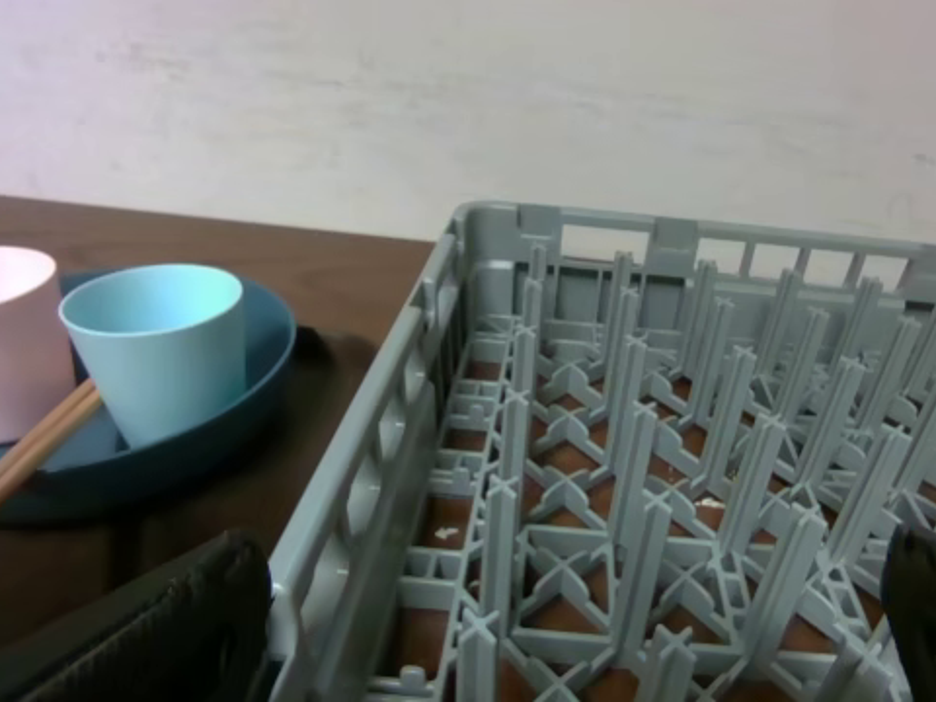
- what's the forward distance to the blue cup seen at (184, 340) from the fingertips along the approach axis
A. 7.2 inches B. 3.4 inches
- A. 7.2 inches
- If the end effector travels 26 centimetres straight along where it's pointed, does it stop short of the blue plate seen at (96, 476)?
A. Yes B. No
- B. No
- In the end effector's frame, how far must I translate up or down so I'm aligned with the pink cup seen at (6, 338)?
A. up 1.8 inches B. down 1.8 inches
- B. down 1.8 inches
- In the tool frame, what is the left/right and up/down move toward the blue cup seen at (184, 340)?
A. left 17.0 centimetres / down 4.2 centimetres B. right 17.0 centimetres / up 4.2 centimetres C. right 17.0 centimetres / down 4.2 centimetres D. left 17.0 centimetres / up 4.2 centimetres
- A. left 17.0 centimetres / down 4.2 centimetres
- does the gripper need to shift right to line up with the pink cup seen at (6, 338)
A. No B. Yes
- A. No
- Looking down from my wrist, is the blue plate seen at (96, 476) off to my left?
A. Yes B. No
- A. Yes
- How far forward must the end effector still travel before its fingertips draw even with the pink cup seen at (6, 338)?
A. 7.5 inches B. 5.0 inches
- A. 7.5 inches
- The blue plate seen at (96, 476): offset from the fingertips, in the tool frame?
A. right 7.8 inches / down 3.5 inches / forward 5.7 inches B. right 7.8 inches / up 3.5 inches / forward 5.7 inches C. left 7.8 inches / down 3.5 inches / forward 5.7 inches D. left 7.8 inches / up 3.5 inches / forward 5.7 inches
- C. left 7.8 inches / down 3.5 inches / forward 5.7 inches
